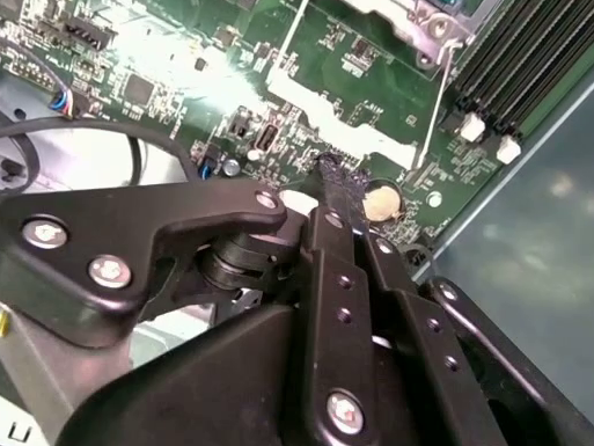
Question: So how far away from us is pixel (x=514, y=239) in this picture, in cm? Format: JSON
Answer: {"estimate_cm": 19.4}

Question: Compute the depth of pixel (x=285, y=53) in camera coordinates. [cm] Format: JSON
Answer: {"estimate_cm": 19.2}

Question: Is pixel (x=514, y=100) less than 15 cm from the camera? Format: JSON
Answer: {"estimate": false}

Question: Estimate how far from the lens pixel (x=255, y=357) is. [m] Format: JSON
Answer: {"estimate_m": 0.074}

